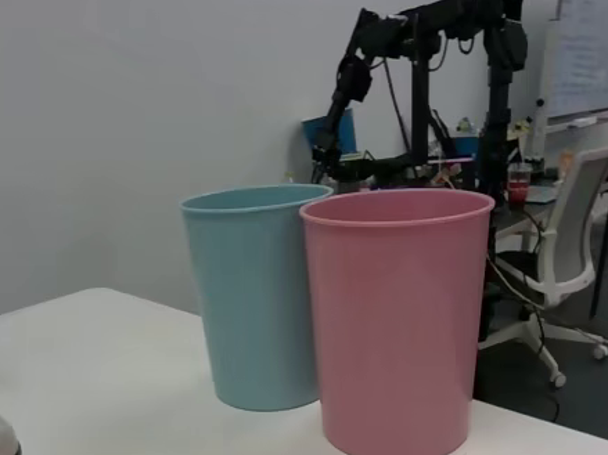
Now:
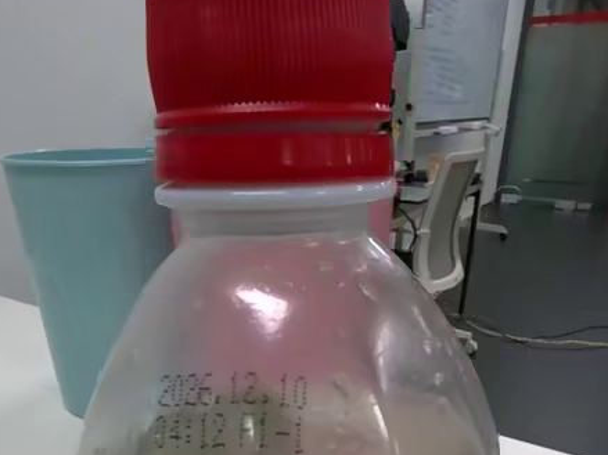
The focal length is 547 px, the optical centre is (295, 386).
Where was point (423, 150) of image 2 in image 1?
[555, 145]
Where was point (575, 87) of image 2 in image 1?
out of view
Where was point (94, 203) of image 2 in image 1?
[249, 239]
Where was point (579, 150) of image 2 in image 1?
out of view
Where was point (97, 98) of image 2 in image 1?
[235, 123]
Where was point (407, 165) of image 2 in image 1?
[536, 164]
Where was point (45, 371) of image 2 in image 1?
[200, 367]
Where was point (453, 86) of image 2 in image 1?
[592, 75]
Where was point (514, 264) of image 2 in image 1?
out of view
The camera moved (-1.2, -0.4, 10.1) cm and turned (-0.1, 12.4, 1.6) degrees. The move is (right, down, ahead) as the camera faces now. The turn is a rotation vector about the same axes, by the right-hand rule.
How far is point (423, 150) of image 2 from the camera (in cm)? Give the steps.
Match in image 1: (555, 145)
Lens distortion: small
Without the rotation = (555, 145) rotated by (0.1, -12.4, -1.6) degrees = (416, 156)
Shift in x = 416 - 423 = -7 px, too small to triangulate
Depth by eye ≈ 349.8 cm
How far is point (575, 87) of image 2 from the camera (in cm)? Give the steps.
Match in image 1: out of view, so can't triangulate
Depth by eye ≈ 551.7 cm
